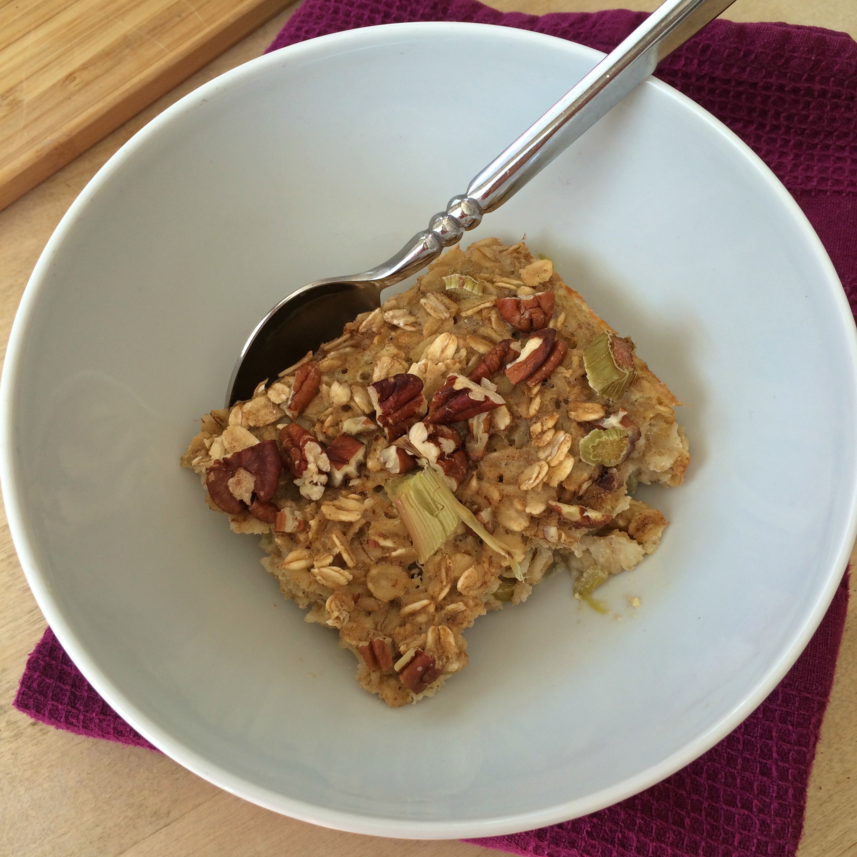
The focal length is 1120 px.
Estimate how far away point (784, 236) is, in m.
0.323
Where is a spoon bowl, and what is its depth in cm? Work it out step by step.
Location: (298, 330)
Opposite edges: (226, 397), (365, 284)
Size in pixels = sqrt((365 - 226)^2 + (397 - 284)^2) = 179 px
Real size: about 5.7 cm
Distance from the camera = focal length * real size / size in pixels = 1120 * 5.7 / 179 = 35.7 cm
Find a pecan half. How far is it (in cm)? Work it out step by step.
Location: (461, 401)
Opposite edges: (429, 407), (498, 393)
Size in pixels = sqrt((498 - 429)^2 + (407 - 393)^2) = 70 px
Real size: about 2.0 cm
Distance from the camera = focal length * real size / size in pixels = 1120 * 2.0 / 70 = 32.0 cm
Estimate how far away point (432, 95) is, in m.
0.347
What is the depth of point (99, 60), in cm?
38.7
